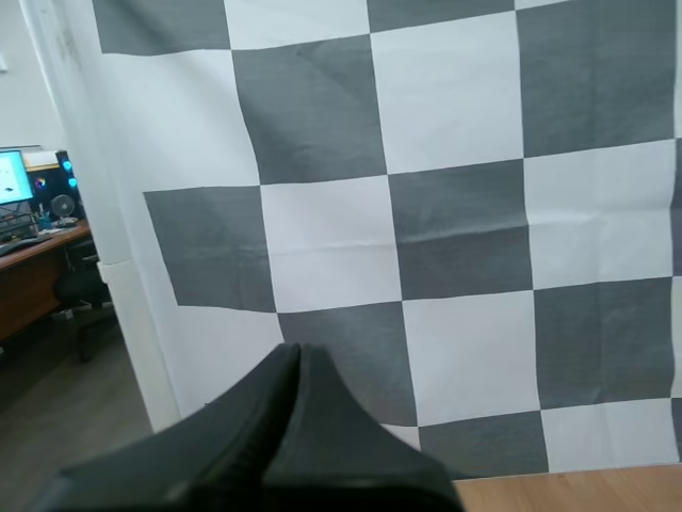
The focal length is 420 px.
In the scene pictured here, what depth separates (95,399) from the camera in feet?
6.923

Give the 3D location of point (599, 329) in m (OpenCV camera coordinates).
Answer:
(0.302, 0.089, 0.495)

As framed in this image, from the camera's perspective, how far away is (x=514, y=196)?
476 mm

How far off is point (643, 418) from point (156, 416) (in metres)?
0.647

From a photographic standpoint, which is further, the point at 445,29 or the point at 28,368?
the point at 28,368

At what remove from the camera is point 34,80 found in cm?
374.9

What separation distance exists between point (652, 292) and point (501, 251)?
18.2 cm

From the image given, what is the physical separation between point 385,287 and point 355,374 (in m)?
0.120

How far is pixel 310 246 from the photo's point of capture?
1.632 ft

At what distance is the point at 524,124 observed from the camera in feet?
1.498

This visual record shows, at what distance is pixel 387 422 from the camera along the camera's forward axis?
0.527 meters

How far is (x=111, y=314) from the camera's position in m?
2.973

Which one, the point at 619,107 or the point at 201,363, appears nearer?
the point at 619,107

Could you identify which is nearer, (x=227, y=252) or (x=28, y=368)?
(x=227, y=252)

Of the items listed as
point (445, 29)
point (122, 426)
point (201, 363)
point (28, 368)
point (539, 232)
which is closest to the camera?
point (445, 29)

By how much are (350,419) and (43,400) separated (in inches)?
107.67

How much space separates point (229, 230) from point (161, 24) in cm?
24.2

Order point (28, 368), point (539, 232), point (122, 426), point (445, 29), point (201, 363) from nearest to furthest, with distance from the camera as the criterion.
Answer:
1. point (445, 29)
2. point (539, 232)
3. point (201, 363)
4. point (122, 426)
5. point (28, 368)

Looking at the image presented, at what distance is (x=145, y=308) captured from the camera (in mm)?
559

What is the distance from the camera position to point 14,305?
2595 millimetres

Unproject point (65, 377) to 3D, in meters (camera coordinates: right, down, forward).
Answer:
(-1.639, 0.707, 2.376)

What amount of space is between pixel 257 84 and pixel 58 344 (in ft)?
10.369

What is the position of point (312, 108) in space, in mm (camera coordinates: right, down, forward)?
(-40, -165, 465)
